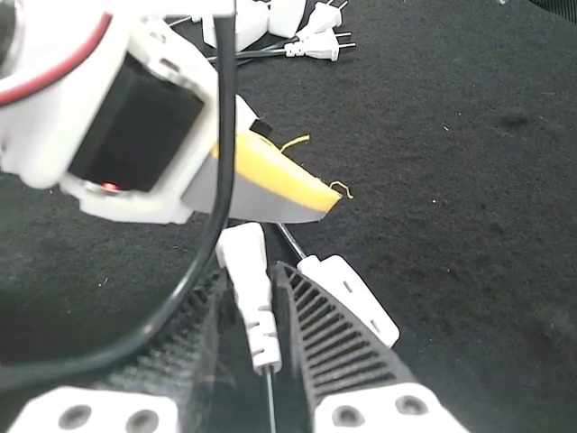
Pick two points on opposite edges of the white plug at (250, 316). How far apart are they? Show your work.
Physical size ≈ 4.4 cm
Edge pixels: (237, 226), (259, 373)
Size in the image = √((259 − 237)² + (373 − 226)²) = 149 px
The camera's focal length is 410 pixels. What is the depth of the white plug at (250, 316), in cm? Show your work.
Depth = focal length × physical size / size in the image = 410 × 4.4 / 149 = 12.1 cm
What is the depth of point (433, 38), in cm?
33.5
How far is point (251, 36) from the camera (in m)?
0.306
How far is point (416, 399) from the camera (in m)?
0.077
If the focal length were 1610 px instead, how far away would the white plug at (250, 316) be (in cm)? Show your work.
Depth = focal length × physical size / size in the image = 1610 × 4.4 / 149 = 47.5 cm
